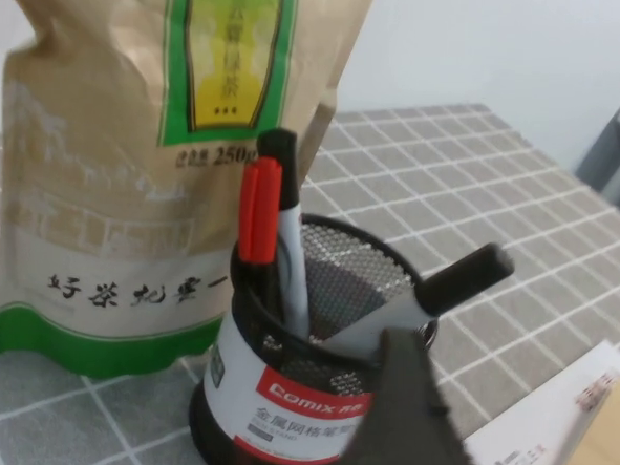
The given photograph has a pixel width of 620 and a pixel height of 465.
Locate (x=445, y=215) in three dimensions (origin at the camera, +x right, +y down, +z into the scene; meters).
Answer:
(0.119, -0.015, 0.558)

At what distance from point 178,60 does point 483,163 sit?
506mm

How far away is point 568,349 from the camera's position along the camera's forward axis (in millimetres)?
456

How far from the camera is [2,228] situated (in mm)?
261

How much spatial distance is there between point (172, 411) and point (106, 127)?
15.2 centimetres

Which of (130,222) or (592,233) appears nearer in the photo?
(130,222)

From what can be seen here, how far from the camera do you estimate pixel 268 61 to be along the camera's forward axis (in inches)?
9.82

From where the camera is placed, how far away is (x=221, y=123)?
246mm

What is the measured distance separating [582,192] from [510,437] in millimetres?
410

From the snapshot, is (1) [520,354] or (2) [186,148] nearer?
(2) [186,148]

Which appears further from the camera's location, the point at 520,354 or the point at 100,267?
the point at 520,354

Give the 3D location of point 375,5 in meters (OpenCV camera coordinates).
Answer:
(0.060, -0.209, 0.592)

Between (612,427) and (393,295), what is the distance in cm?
19.0

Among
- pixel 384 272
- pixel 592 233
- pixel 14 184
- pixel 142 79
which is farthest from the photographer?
pixel 592 233

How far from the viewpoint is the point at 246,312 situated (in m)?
0.249

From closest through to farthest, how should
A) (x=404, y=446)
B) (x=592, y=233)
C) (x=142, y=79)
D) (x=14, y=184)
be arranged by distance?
(x=404, y=446) < (x=142, y=79) < (x=14, y=184) < (x=592, y=233)

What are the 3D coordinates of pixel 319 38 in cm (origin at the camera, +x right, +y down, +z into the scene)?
(0.4, -8.1, 26.8)

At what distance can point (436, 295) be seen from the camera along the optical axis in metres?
0.251

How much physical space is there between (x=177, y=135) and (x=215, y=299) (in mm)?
101

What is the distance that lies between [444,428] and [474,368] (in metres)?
0.346

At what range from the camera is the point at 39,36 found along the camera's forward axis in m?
0.211

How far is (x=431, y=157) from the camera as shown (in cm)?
64.4

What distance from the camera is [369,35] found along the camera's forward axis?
2.013ft
